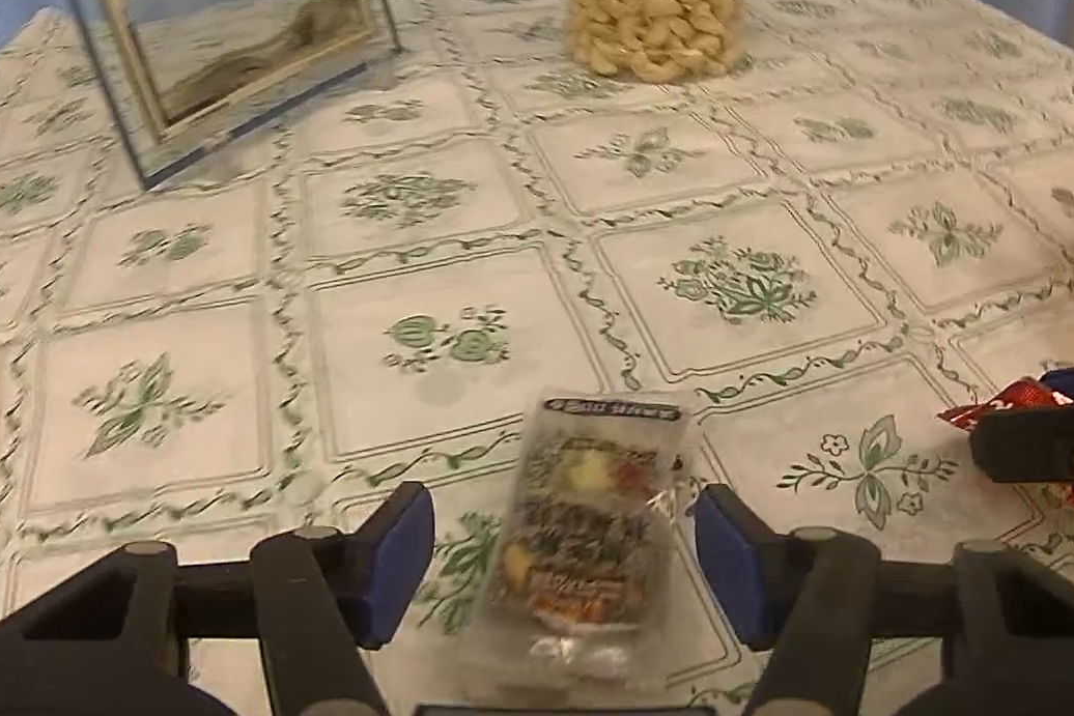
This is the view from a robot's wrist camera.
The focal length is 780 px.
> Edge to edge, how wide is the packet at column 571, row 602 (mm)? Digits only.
39
